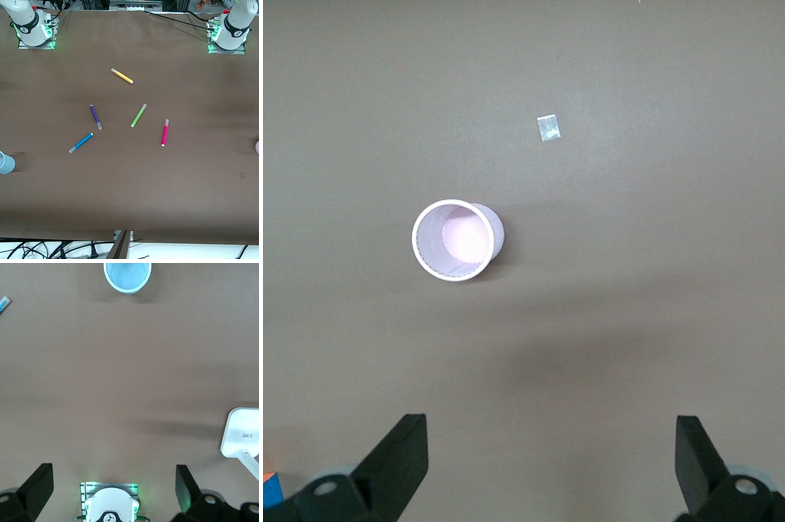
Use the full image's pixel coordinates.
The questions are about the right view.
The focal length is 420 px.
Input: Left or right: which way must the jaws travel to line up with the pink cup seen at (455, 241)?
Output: left
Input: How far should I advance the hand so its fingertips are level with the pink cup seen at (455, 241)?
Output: 16 inches
